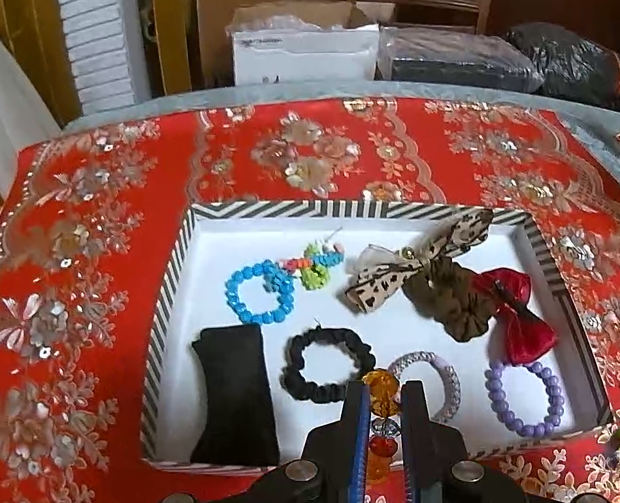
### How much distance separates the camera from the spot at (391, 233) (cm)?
Around 37.8 centimetres.

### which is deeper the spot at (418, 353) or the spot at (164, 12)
The spot at (164, 12) is further.

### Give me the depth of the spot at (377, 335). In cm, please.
The camera is 30.6 centimetres from the spot at (377, 335).

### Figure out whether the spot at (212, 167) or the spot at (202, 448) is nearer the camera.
The spot at (202, 448) is in front.

